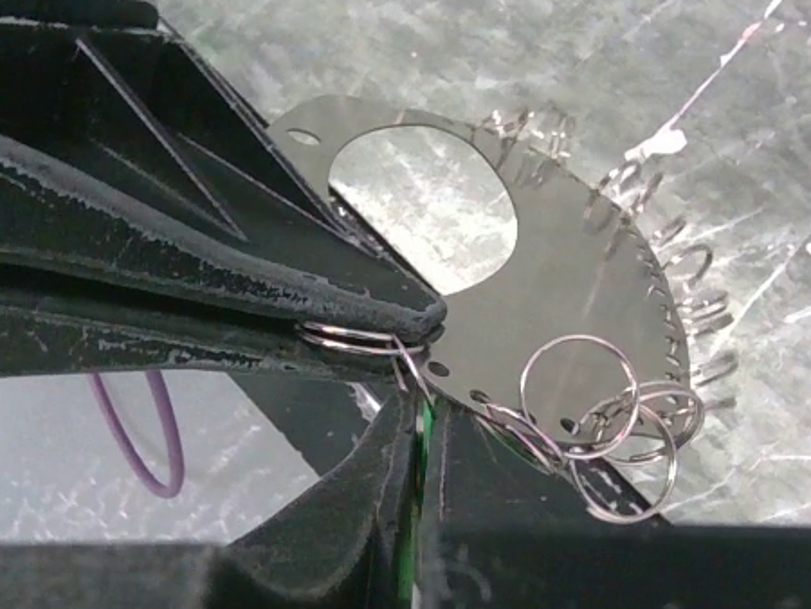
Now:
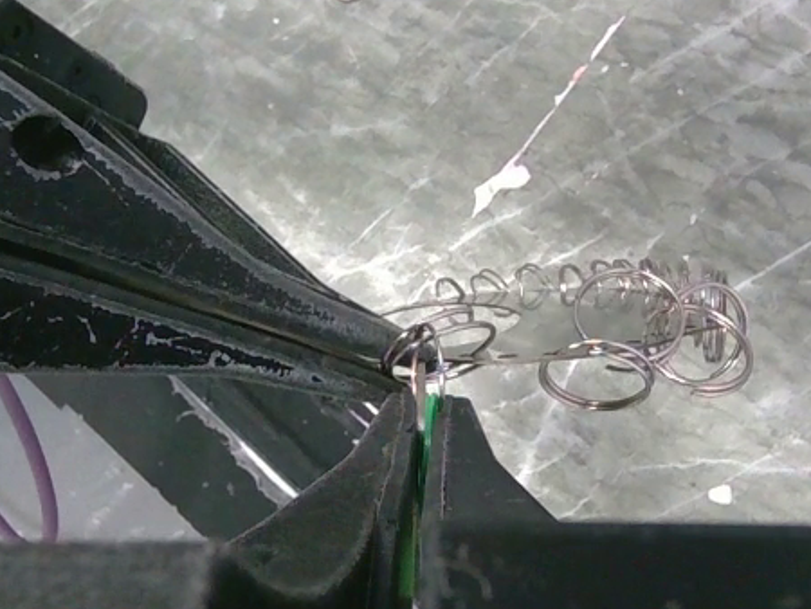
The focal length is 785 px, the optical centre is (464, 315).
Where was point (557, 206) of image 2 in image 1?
[714, 175]
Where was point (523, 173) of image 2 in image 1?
[679, 139]
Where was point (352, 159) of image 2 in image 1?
[496, 114]
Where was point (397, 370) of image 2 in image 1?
moved
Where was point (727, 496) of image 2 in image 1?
out of view
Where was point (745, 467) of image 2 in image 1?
out of view
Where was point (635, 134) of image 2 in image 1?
[808, 101]
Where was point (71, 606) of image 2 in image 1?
on the gripper
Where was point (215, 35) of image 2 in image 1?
out of view
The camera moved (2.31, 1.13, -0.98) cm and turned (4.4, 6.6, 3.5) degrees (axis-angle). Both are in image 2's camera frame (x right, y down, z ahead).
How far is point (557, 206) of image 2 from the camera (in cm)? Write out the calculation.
Same point in image 1: (714, 175)
Lens distortion: small
With the camera's turn undone = (714, 175) rotated by (-4.4, -6.6, -3.5) degrees = (609, 228)
Shift in x = 609 - 557 = 52 px
Pixels from centre = 609 - 464 = 145 px
Depth = (focal length · move right - pixels from centre · move ahead) / shift = (785 · 2.31 - 145 · (-0.98)) / 52 = (1813.35 - (-142.1)) / 52 = 1955.45 / 52 = 37.6 cm
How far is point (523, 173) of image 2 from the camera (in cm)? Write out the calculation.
Same point in image 1: (679, 139)
Lens distortion: small
With the camera's turn undone = (679, 139) rotated by (-4.4, -6.6, -3.5) degrees = (573, 195)
Shift in x = 573 - 523 = 50 px
Pixels from centre = 573 - 464 = 109 px
Depth = (focal length · move right - pixels from centre · move ahead) / shift = (785 · 2.31 - 109 · (-0.98)) / 50 = (1813.35 - (-106.82)) / 50 = 1920.17 / 50 = 38.4 cm
